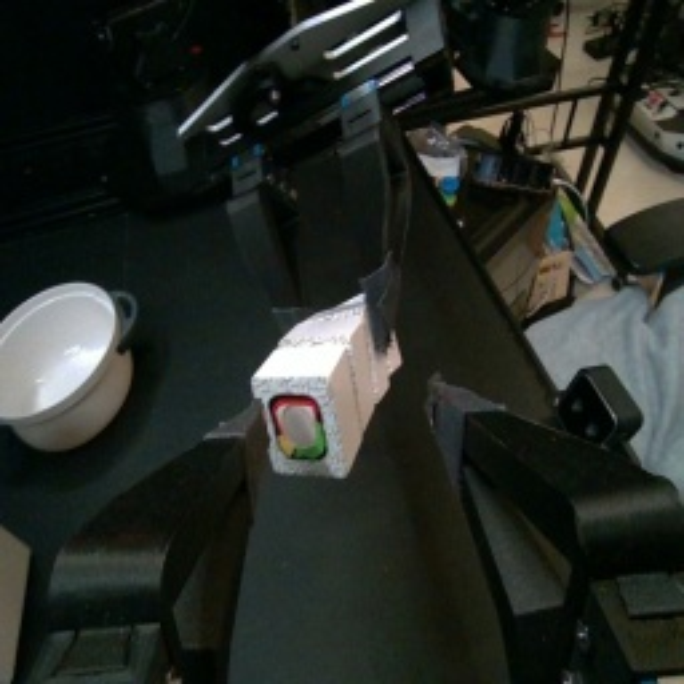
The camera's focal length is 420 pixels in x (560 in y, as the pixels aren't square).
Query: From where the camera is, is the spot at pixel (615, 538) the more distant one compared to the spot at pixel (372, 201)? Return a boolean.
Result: false
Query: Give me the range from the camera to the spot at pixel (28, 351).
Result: 357 mm
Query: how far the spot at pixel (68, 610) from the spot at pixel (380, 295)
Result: 154 mm
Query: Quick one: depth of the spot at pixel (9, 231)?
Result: 485 mm
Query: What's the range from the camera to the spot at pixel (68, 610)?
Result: 68 mm
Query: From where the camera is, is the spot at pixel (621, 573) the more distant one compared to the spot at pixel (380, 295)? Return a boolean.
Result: false
